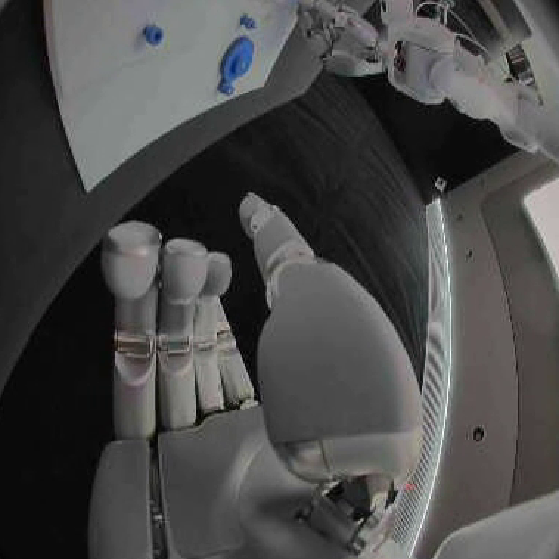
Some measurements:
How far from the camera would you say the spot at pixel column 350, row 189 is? around 1.042 meters
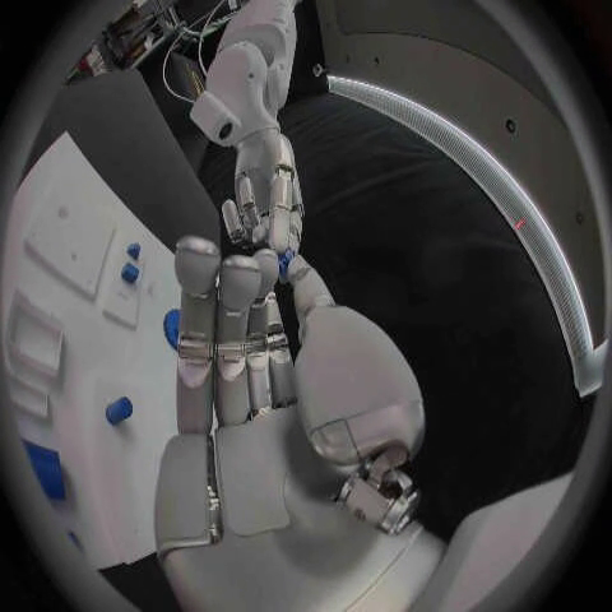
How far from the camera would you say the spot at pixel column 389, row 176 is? around 0.833 meters
